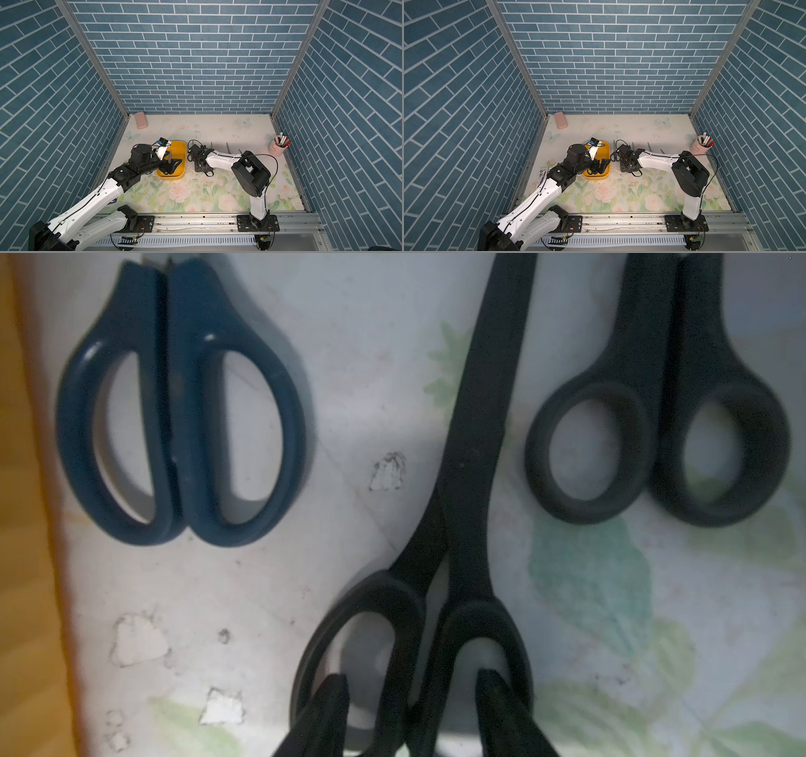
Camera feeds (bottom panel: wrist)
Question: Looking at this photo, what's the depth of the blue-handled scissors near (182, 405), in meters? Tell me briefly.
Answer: The blue-handled scissors near (182, 405) is at a depth of 0.080 meters.

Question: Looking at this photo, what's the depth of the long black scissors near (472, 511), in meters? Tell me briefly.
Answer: The long black scissors near (472, 511) is at a depth of 0.086 meters.

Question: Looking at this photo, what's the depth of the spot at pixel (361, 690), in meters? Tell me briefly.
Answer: The spot at pixel (361, 690) is at a depth of 0.097 meters.

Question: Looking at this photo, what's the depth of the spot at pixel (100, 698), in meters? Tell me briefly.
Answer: The spot at pixel (100, 698) is at a depth of 0.103 meters.

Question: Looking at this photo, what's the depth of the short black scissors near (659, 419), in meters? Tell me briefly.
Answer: The short black scissors near (659, 419) is at a depth of 0.080 meters.

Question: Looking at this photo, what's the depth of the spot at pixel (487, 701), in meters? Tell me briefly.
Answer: The spot at pixel (487, 701) is at a depth of 0.081 meters.

